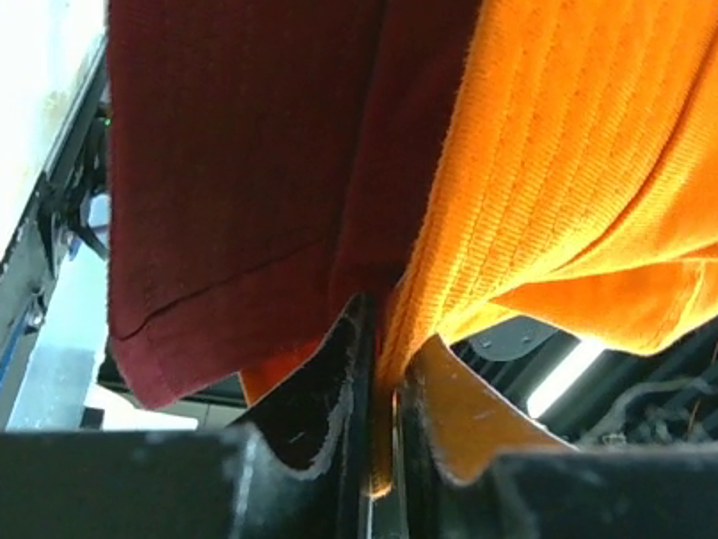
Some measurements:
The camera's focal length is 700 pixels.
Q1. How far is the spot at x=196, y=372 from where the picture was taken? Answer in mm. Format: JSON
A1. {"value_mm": 160}

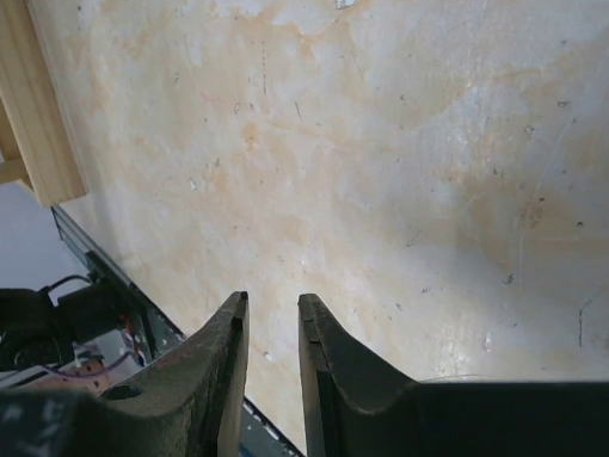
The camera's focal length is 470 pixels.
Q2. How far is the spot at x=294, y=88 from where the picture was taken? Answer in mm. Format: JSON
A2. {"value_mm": 184}

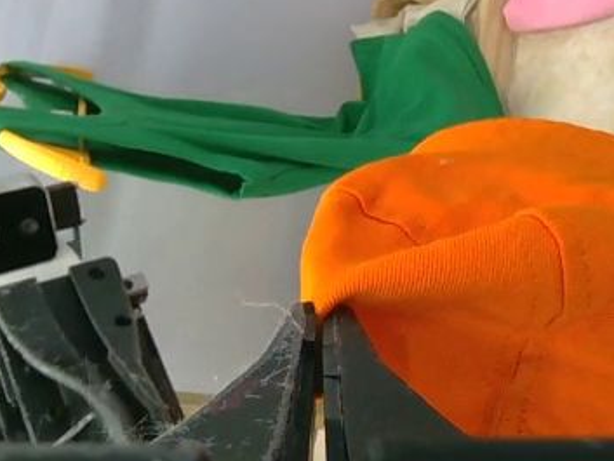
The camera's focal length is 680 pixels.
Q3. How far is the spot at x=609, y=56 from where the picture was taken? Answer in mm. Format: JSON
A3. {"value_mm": 620}

